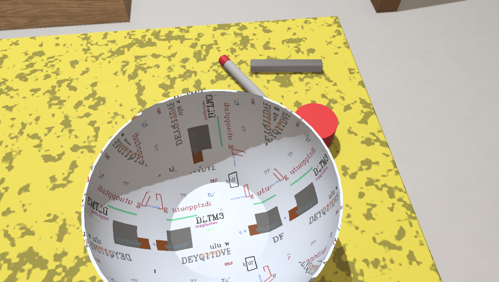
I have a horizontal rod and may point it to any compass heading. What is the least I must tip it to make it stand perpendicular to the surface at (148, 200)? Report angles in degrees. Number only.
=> 41
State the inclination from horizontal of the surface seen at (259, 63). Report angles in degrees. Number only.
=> 2
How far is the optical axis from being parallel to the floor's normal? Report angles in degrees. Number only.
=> 34
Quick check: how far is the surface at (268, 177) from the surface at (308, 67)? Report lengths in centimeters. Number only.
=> 14.8
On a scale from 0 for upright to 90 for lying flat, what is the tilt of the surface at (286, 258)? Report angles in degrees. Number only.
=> 39
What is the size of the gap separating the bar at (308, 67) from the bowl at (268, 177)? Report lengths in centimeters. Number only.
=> 11.0
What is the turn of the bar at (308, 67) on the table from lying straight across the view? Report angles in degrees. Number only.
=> 1
